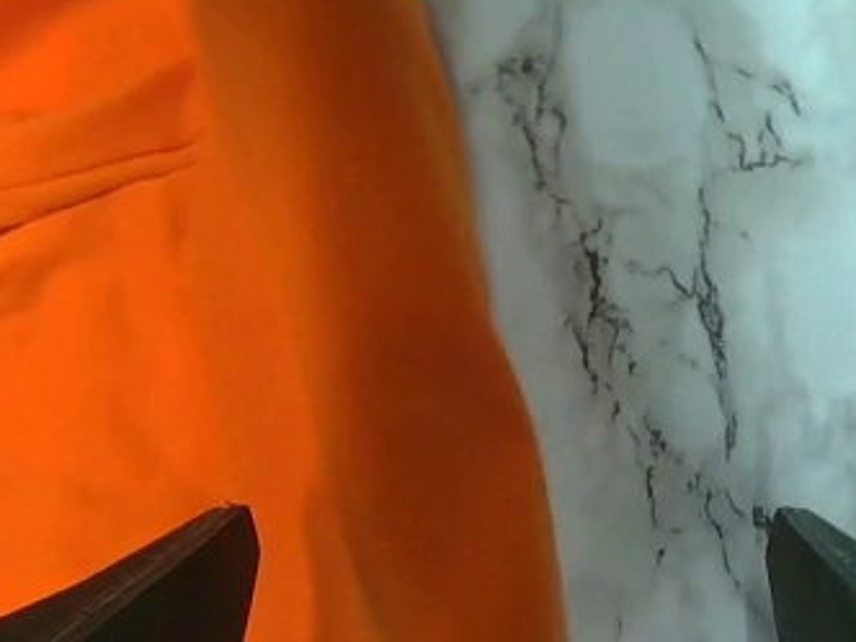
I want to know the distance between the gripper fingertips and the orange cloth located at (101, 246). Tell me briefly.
Around 117mm to the orange cloth located at (101, 246).
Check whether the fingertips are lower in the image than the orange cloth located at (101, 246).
Yes.
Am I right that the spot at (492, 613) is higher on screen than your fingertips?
No.
